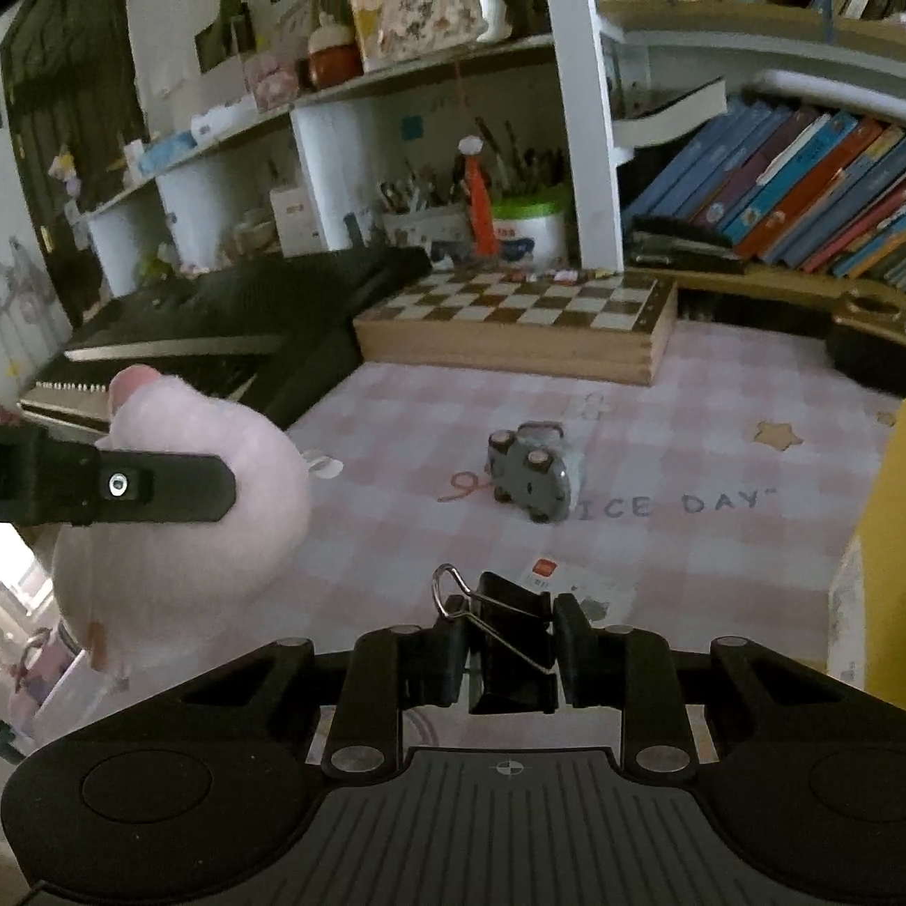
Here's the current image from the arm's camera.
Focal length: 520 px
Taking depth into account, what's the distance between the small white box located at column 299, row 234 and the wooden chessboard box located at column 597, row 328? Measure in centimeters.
58.1 cm.
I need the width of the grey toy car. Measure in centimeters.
5.5 cm.
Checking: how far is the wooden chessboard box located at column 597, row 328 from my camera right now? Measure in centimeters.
37.8 cm.
